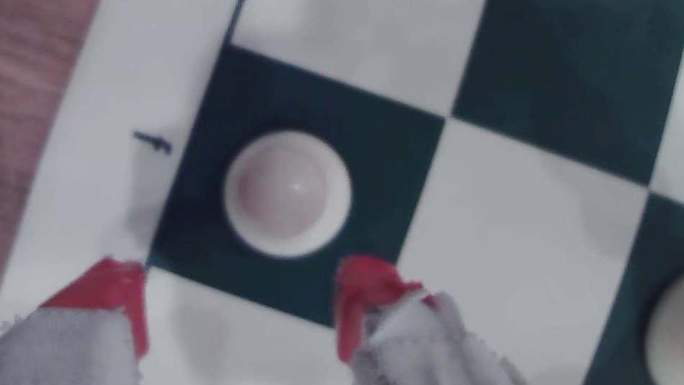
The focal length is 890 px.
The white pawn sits 5 inches from the camera.
